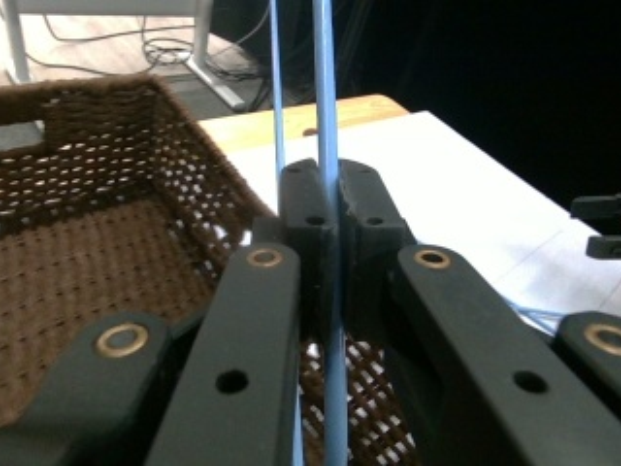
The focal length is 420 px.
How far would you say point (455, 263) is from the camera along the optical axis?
79mm

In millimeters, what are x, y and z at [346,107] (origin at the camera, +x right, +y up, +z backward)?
(61, 217, -732)

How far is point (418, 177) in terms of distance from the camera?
59.0cm

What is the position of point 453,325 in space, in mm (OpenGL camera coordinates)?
(21, -14, -63)

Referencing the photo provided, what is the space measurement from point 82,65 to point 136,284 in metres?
1.795

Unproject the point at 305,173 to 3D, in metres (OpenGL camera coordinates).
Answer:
(-0.001, 0.016, -0.113)

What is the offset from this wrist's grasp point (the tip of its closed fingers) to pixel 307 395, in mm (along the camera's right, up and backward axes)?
(-3, -116, -181)

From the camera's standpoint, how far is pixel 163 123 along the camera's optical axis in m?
0.349

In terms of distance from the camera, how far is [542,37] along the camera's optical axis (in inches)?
44.23

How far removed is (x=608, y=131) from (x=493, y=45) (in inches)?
15.99

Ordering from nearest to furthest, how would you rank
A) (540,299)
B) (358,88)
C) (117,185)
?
(117,185)
(540,299)
(358,88)

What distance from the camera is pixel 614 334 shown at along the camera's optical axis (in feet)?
0.209

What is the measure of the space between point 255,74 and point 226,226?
2014 millimetres

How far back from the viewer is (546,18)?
1108 mm

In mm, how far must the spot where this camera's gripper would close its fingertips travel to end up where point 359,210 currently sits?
19

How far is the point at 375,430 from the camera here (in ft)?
0.814

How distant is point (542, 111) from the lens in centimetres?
114.2

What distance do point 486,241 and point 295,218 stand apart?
1.610 feet

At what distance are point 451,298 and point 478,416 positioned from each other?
21 mm

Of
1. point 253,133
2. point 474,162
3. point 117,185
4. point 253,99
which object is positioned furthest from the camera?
point 253,99

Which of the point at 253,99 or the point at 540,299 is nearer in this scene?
the point at 540,299

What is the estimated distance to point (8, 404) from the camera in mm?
246

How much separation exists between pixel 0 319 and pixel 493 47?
1.349 m

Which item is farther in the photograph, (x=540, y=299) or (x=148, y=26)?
(x=148, y=26)

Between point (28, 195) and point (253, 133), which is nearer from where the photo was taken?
point (28, 195)

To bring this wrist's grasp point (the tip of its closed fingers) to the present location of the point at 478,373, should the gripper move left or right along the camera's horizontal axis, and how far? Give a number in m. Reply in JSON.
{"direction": "right", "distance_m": 0.020}

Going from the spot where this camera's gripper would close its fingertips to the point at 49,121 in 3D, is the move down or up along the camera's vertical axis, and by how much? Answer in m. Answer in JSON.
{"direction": "up", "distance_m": 0.078}
